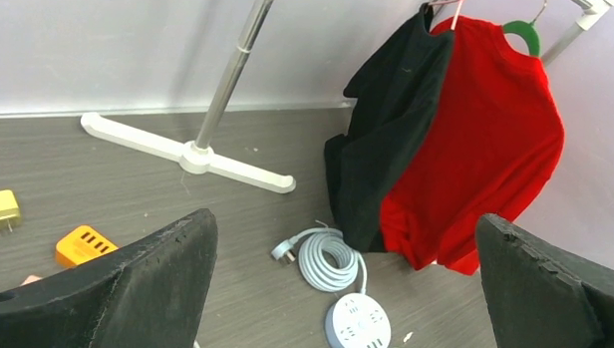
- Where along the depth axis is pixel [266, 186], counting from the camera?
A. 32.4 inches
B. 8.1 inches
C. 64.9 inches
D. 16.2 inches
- A.
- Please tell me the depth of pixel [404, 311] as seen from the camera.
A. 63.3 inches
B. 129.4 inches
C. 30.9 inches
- C.
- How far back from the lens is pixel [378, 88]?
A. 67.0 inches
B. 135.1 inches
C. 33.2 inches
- C.
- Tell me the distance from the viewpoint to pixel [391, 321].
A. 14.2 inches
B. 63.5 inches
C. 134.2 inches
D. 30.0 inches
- D.
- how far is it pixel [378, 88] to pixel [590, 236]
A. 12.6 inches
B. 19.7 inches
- B.
